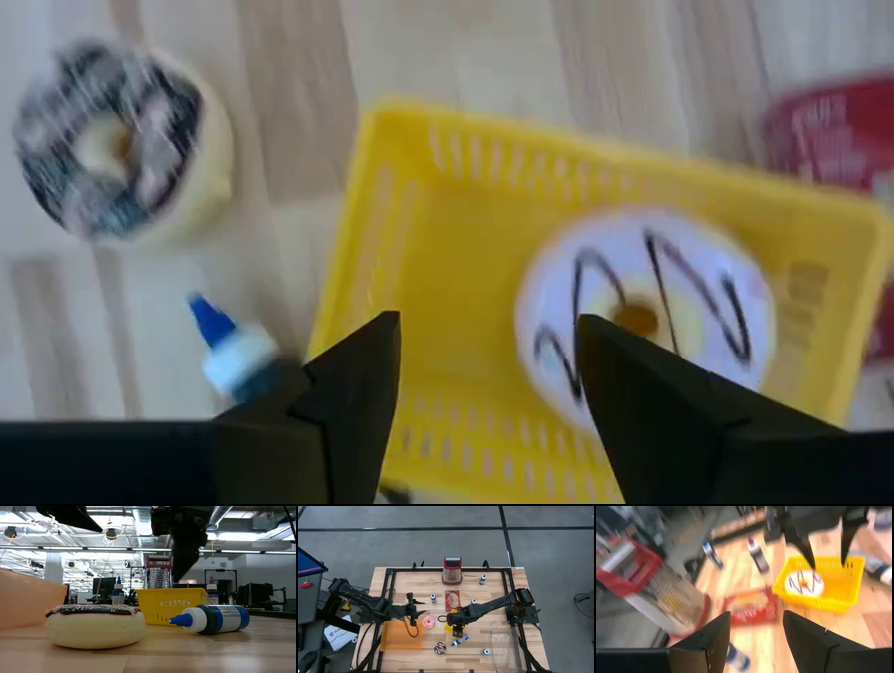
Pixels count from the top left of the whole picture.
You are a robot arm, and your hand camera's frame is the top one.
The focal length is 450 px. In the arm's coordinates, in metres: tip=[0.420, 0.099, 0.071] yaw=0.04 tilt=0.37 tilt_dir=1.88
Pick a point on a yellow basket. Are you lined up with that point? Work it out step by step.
Yellow basket: at (418, 252)
Going straight down, the gripper lands at: (493, 298)
Gap right in the picture ≈ -0.030 m
Gap up in the picture ≈ 0.018 m
Picture right, in the arm's axes = (cos(yaw), sin(yaw)) = (cos(0.04), sin(0.04)) = (0.999, 0.040)
Picture up, in the arm's axes = (-sin(yaw), cos(yaw)) = (-0.040, 0.999)
Move = gap right * picture right + gap up * picture up = -0.030 * (0.999, 0.040) + 0.018 * (-0.040, 0.999) = (-0.031, 0.017) m
Goal = tip + move = (0.420, 0.099) + (-0.031, 0.017) = (0.389, 0.116) m
Length of the move = sqrt((-0.031)^2 + 0.017^2) = 0.035 m
Lined up (within 0.02 m)? 0.035 >= 0.02, so no
